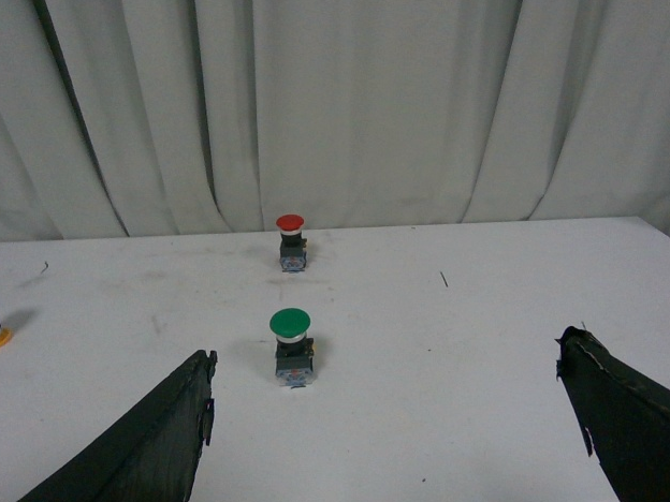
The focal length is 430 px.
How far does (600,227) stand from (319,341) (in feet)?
1.703

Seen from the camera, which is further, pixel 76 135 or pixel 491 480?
pixel 76 135

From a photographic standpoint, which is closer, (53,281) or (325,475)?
(325,475)

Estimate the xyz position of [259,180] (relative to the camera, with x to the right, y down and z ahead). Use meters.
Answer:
(-0.115, -0.107, 0.653)

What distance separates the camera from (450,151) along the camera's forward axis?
0.636 meters

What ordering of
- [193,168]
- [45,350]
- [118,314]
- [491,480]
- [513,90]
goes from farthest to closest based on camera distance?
[193,168] > [513,90] > [118,314] > [45,350] > [491,480]

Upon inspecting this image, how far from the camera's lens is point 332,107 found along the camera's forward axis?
589mm

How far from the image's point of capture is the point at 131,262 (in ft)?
2.104

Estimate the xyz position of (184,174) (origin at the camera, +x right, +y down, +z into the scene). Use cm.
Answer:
(-22.4, -11.4, 63.4)

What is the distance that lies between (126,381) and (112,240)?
0.335 m

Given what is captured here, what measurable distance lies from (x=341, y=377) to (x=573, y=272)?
1.217 ft

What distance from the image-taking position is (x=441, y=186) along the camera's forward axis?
26.36 inches

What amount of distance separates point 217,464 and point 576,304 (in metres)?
0.451

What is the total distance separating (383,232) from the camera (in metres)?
0.699

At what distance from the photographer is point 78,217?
0.679 metres

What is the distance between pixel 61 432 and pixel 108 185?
1.253ft

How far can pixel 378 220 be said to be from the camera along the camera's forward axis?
0.706 m

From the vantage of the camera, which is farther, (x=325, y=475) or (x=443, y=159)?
(x=443, y=159)

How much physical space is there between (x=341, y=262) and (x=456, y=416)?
289 mm

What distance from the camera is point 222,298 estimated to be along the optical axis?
55.8 centimetres

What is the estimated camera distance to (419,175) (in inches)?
25.82

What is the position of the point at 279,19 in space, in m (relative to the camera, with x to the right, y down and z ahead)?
(-0.068, -0.284, 0.525)

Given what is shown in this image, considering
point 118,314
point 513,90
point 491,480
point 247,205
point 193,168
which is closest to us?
point 491,480
